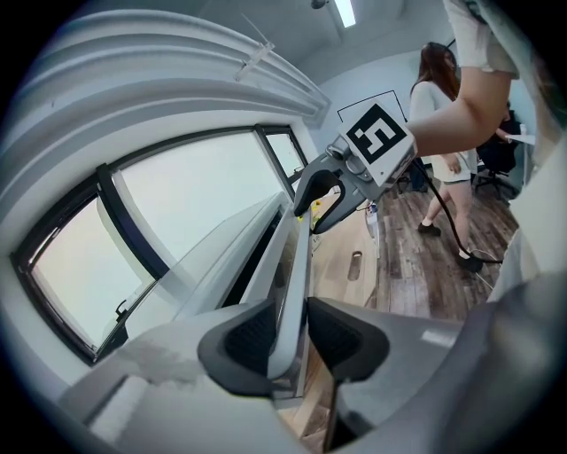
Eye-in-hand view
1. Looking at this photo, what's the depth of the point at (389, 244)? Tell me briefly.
The camera is 46.1 inches from the point at (389, 244).
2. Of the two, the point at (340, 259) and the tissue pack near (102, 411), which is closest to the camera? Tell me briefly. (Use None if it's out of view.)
None
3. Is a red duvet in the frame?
No
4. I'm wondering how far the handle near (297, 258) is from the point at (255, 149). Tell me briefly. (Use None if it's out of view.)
Close to 69.0 inches.
